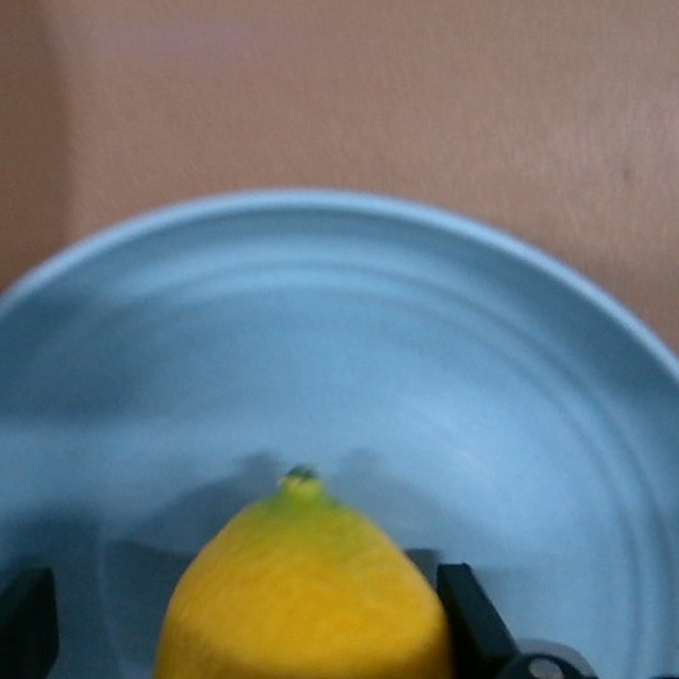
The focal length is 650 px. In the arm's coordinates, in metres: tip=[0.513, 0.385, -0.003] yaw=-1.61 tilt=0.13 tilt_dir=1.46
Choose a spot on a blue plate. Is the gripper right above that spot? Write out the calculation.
Blue plate: pixel (222, 342)
Spot straight below the gripper: (248, 574)
Offset right in the picture ≈ -0.002 m
Offset up in the picture ≈ 0.060 m
Picture right, in the arm's axes = (cos(yaw), sin(yaw)) = (cos(-1.61), sin(-1.61)) = (-0.039, -0.999)
Picture up, in the arm's axes = (-sin(yaw), cos(yaw)) = (0.999, -0.039)
Move = offset right * picture right + offset up * picture up = -0.002 * (-0.039, -0.999) + 0.060 * (0.999, -0.039) = (0.060, 0.000) m
Goal = tip + move = (0.513, 0.385) + (0.060, 0.000) = (0.573, 0.385) m
Distance to move = sqrt(0.060^2 + 0.000^2) = 0.060 m
Lined up (within 0.02 m)? 0.060 >= 0.02, so no
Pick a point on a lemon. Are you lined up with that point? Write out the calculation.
Lemon: pixel (307, 627)
Spot straight below the gripper: (248, 574)
Offset right in the picture ≈ 0.020 m
Offset up in the picture ≈ 0.016 m (measured parallel to the ground, though from here the point appears below the landing spot)
Picture right, in the arm's axes = (cos(yaw), sin(yaw)) = (cos(-1.61), sin(-1.61)) = (-0.039, -0.999)
Picture up, in the arm's axes = (-sin(yaw), cos(yaw)) = (0.999, -0.039)
Move = offset right * picture right + offset up * picture up = 0.020 * (-0.039, -0.999) + 0.016 * (0.999, -0.039) = (0.015, -0.021) m
Goal = tip + move = (0.513, 0.385) + (0.015, -0.021) = (0.528, 0.364) m
Distance to move = sqrt(0.015^2 + (-0.021)^2) = 0.026 m
Lined up (within 0.02 m)? 0.026 >= 0.02, so no
